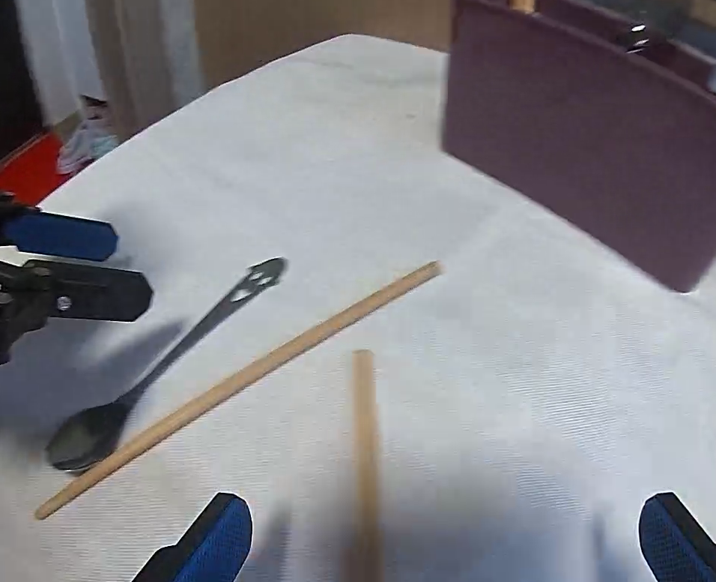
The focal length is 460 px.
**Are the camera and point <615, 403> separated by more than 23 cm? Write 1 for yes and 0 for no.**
0

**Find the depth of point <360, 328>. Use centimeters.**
Approximately 19.0 cm

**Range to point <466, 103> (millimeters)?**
Approximately 242 mm

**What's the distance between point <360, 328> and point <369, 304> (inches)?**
Approximately 0.5 in

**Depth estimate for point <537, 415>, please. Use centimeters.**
Approximately 15.8 cm

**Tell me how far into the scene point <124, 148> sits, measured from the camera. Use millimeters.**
Approximately 322 mm

